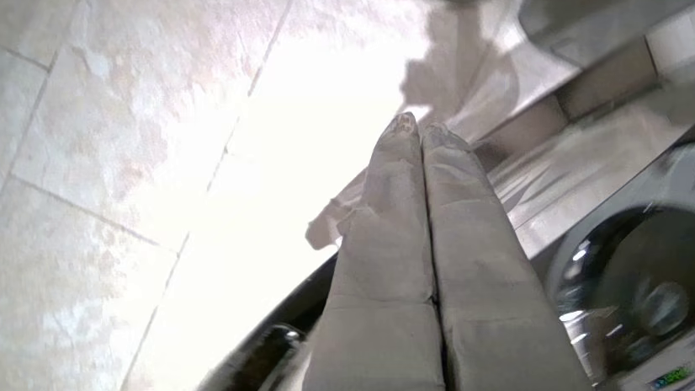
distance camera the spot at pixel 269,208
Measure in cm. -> 97.7 centimetres.
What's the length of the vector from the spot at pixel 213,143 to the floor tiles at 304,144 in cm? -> 16.3 centimetres.
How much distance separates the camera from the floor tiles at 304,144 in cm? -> 95.7 centimetres.
